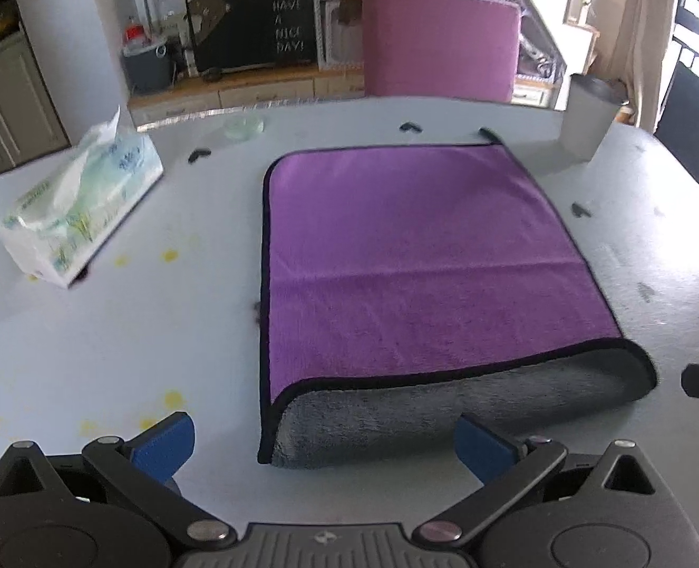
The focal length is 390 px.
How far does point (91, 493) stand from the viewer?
76mm

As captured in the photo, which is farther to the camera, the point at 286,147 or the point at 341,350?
the point at 286,147

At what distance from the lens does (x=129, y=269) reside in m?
0.312

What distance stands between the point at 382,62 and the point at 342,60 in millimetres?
315

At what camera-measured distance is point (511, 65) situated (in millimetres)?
1595

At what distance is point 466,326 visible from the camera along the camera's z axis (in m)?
0.278

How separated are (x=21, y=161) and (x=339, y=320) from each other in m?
2.590

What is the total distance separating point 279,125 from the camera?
461 millimetres

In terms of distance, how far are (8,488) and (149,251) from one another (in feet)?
0.971

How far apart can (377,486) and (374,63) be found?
5.751 feet

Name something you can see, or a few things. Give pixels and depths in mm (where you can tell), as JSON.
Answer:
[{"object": "tissue pack", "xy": [83, 209], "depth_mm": 292}, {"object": "small glass dish", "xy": [244, 127]}, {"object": "purple towel", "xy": [410, 256], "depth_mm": 319}, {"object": "pink chair", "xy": [439, 42], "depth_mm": 1485}]

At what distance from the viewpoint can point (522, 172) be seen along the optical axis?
40.5 cm

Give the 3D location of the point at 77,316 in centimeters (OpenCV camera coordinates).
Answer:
(-23.3, 2.3, 27.9)

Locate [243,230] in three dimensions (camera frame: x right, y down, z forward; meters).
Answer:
(-0.093, -0.049, 0.341)

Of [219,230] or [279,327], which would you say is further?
[219,230]

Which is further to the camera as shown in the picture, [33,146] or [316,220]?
[33,146]

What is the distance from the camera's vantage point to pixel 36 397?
23.0 centimetres

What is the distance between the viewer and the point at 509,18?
1415mm
